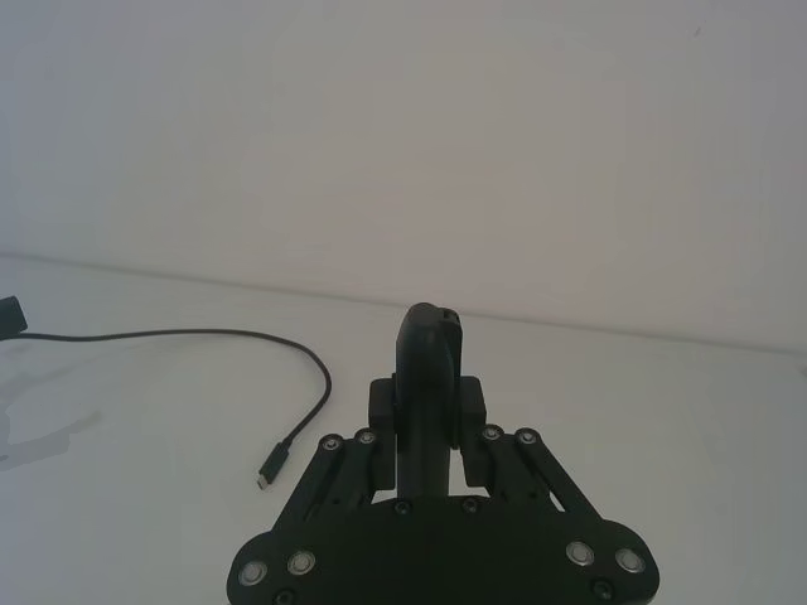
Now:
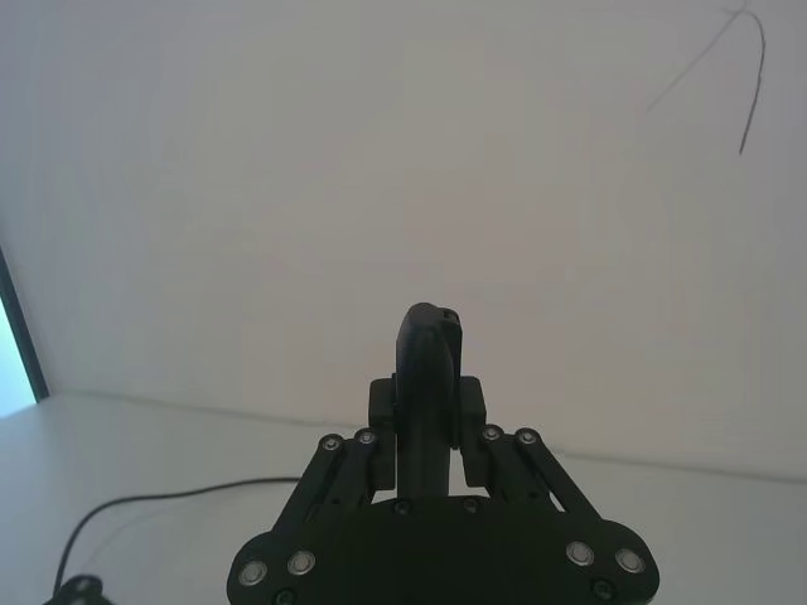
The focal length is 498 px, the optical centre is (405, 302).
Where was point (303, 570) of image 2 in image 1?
on the gripper
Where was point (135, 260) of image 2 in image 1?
[25, 79]
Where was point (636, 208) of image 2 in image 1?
[605, 52]
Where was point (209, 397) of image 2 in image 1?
[124, 252]
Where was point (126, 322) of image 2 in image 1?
[18, 159]
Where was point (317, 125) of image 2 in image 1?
out of view
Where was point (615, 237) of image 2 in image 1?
[580, 84]
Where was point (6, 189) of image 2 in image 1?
out of view
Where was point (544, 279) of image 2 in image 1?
[501, 127]
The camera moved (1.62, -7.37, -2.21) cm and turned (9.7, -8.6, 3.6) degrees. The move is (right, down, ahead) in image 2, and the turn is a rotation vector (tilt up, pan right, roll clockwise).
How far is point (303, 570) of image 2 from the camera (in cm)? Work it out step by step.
Match in image 1: it moves with the camera, so can't triangulate
Depth ≈ 9.9 cm
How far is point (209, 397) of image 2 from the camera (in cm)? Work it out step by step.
Match in image 1: (124, 252)
Lens distortion: small
With the camera's turn undone = (124, 252) rotated by (-9.7, 8.6, -3.6) degrees = (216, 351)
Disparity in y = 351 − 397 = -46 px
Pixels from centre = 351 − 302 = 49 px
Depth = (focal length × move down − pixels from centre × move ahead) / disparity = (498 × (-7.37) − 49 × (-2.21)) / (-46) = (-3670.26 − (-108.29)) / (-46) = -3561.97 / (-46) = 77.4 cm
